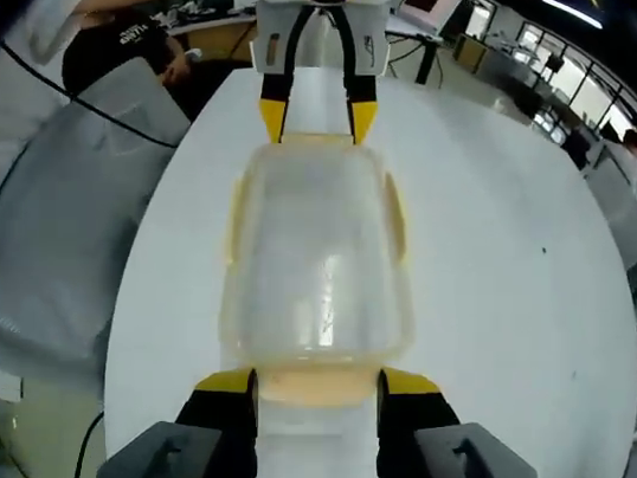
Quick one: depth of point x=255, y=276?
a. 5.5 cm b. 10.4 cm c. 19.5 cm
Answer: c
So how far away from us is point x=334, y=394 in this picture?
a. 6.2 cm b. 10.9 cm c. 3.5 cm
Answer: b
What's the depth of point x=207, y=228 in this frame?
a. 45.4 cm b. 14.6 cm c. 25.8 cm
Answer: c
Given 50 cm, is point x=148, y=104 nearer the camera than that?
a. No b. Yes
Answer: b
